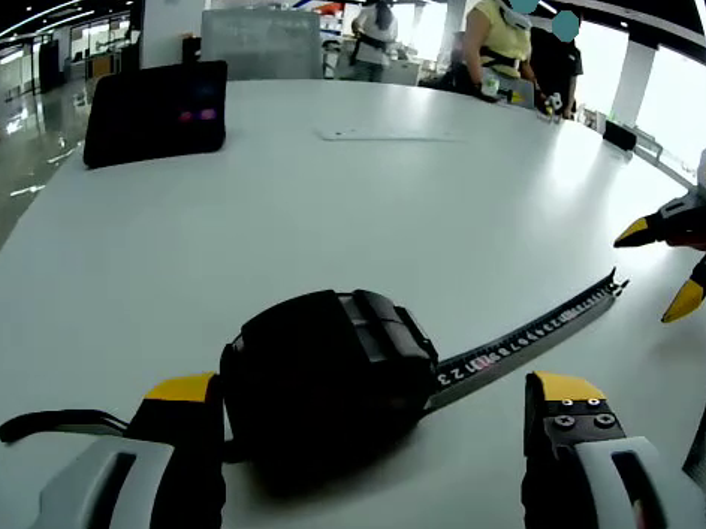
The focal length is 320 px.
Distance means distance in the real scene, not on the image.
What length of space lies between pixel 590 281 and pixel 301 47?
1.173 m

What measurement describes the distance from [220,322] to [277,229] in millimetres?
111

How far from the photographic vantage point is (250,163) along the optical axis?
382 mm

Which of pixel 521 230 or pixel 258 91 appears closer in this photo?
pixel 521 230

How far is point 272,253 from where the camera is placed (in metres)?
0.255

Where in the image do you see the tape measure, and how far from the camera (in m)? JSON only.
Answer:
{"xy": [328, 369], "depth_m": 0.091}

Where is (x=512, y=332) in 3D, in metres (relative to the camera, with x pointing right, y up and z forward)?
(0.113, -0.051, 0.204)

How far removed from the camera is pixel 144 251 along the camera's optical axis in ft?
0.766

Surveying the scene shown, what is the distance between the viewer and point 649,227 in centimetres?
20.9

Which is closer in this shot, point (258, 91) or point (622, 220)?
point (622, 220)

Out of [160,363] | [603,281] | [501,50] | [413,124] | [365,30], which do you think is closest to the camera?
[160,363]

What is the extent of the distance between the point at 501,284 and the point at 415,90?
1.048m

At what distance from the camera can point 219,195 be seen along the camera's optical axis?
1.032 feet

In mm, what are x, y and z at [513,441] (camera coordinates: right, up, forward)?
(89, -107, 146)

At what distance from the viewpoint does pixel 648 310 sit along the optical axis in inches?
9.25

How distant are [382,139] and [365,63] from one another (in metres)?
2.405

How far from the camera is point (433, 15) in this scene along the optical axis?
4.691m

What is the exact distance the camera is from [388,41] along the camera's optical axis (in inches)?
88.24
